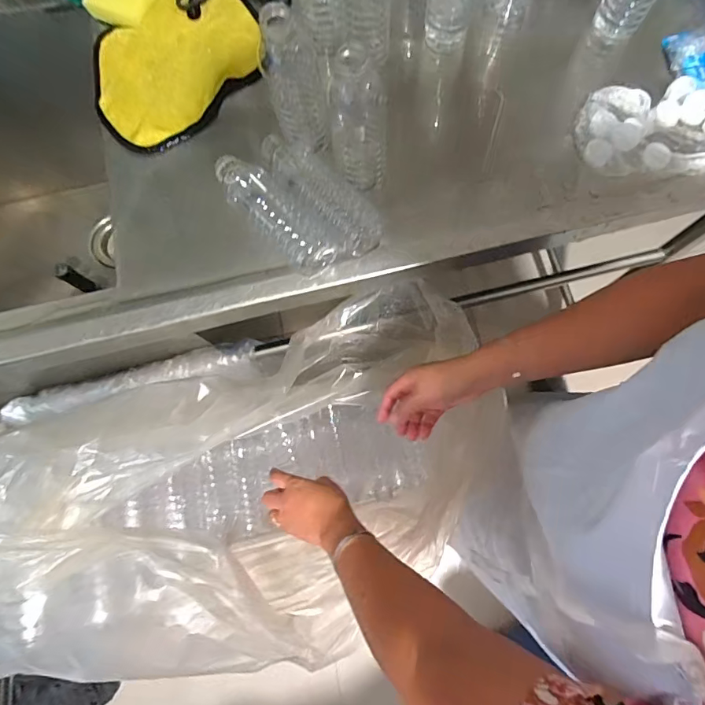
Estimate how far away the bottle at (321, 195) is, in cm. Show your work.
Edges: (270, 134), (378, 246)
Actual span ≈ 17.7 cm
Span in pixels = √((378 - 270)² + (246 - 134)²) = 156 px
Focal length ≈ 440 px
Depth = focal length · actual span / span in pixels = 440 · 17.7 / 156 = 49.9 cm
